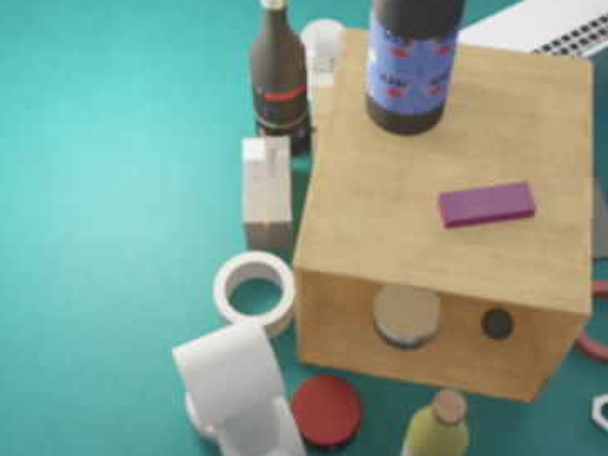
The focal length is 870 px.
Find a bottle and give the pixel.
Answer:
[417,5]

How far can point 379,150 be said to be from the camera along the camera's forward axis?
92.1cm

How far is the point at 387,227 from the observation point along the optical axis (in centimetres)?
87.6

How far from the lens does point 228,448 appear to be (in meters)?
0.917

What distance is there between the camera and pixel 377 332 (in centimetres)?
108.6

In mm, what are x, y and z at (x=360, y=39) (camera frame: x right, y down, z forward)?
(67, -220, 997)

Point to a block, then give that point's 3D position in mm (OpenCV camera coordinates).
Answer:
(486,205), at (182, -23, 866)

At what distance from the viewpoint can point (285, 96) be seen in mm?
1105

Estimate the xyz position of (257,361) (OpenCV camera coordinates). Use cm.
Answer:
(-4.1, 11.5, 77.1)

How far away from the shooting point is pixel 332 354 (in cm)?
108.5

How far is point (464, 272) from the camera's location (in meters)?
0.850

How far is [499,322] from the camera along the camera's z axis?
1.059 metres
